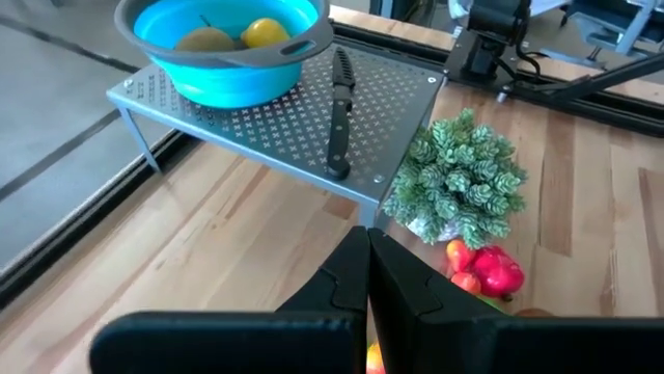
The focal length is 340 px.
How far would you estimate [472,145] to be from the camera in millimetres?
329

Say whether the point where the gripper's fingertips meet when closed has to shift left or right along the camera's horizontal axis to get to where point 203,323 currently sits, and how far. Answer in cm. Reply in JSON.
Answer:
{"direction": "left", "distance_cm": 2.4}

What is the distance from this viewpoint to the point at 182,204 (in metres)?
0.44

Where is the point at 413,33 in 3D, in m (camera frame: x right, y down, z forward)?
(0.175, -0.344, 0.738)

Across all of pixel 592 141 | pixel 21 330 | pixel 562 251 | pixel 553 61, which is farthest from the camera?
pixel 553 61

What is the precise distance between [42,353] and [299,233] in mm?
277

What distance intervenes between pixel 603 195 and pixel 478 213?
11.19 inches

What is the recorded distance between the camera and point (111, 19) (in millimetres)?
2574

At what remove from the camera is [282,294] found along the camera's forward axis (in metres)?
0.37

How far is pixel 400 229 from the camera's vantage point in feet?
1.39

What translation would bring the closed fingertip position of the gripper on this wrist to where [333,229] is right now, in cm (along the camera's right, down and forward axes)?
(-1.1, 3.0, 31.1)

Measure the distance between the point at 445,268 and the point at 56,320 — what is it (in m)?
0.42

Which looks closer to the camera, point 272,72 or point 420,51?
point 272,72

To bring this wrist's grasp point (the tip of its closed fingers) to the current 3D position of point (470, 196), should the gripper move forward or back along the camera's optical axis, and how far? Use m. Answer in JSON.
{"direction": "forward", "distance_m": 0.199}

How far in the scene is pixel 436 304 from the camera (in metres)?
0.06

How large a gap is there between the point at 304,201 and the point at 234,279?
13.3cm

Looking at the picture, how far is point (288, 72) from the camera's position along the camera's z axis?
330mm

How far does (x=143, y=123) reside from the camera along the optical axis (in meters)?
0.41

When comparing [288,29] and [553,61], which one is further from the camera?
[553,61]

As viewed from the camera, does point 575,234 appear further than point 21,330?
Yes

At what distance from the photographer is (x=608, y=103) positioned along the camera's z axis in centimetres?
58.9

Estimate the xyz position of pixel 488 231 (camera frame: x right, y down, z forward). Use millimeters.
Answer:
(149, 40, 323)

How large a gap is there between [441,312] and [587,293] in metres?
0.43

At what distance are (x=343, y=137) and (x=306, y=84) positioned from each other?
10.5 cm

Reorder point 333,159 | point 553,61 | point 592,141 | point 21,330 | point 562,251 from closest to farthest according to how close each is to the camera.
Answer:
point 333,159 → point 21,330 → point 562,251 → point 592,141 → point 553,61

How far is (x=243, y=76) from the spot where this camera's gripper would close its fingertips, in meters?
0.23

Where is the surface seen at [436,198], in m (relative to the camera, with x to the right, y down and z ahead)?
(0.098, 0.009, 0.323)
